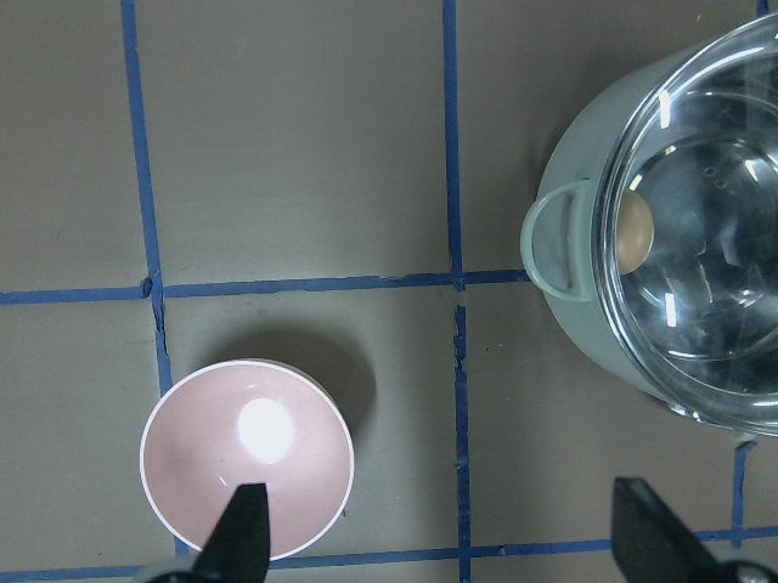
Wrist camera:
Query: In the end effector's frame, what displacement reaches the egg?
[1] left by 149 mm, up by 82 mm, forward by 229 mm [2] left by 149 mm, down by 82 mm, forward by 229 mm [3] right by 149 mm, up by 82 mm, forward by 229 mm [4] right by 149 mm, down by 82 mm, forward by 229 mm
Result: 3
